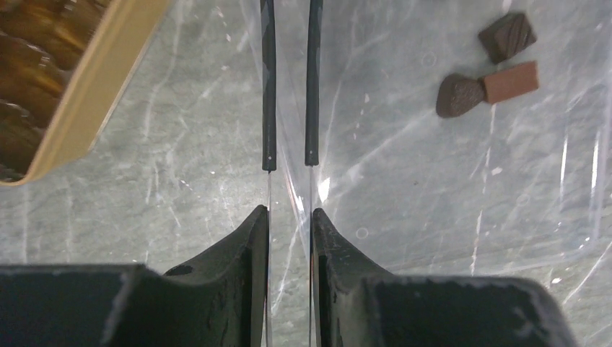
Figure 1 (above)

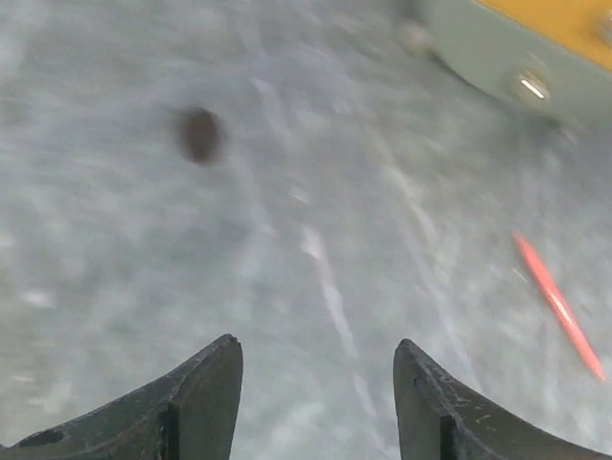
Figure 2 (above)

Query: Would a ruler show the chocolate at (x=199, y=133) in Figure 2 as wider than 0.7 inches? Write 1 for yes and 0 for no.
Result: 1
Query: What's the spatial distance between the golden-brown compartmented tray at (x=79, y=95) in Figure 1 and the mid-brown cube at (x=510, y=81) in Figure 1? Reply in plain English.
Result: It comes to 11.2 inches.
